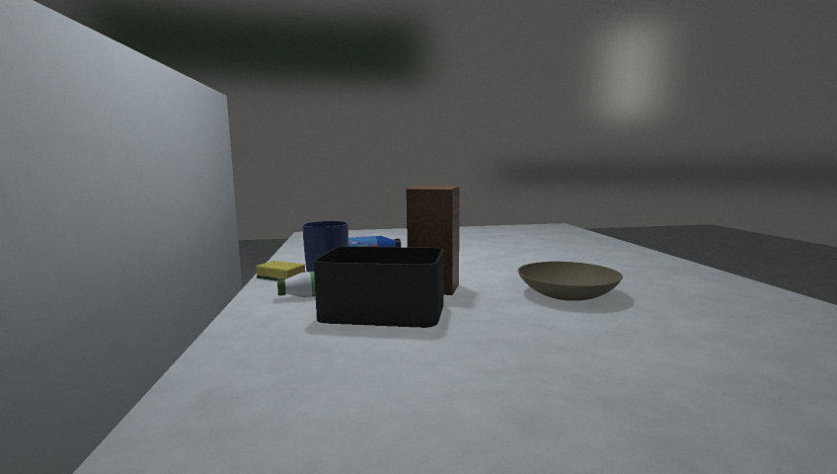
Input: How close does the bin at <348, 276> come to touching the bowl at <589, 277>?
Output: 141 millimeters
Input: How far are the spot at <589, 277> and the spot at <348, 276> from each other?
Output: 462 millimeters
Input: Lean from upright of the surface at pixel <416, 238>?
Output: 0 degrees
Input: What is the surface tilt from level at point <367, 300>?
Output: 90 degrees
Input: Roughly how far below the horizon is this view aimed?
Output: 10 degrees
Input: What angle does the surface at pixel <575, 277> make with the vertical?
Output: 53 degrees
